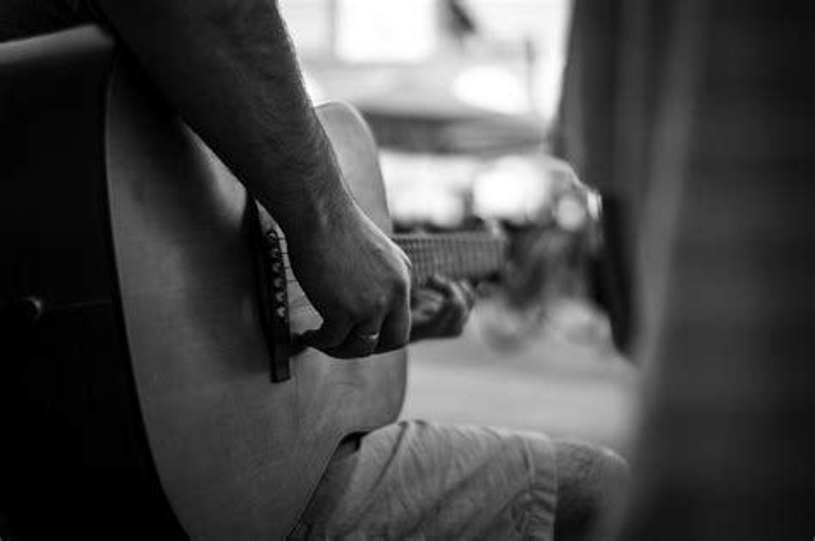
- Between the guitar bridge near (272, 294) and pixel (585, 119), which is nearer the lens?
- The guitar bridge near (272, 294)
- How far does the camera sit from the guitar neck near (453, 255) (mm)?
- 1753 millimetres
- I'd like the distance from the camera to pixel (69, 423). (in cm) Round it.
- 106 centimetres
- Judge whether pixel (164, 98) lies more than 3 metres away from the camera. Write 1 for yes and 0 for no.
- 0
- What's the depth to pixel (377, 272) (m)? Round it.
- 1.17 metres
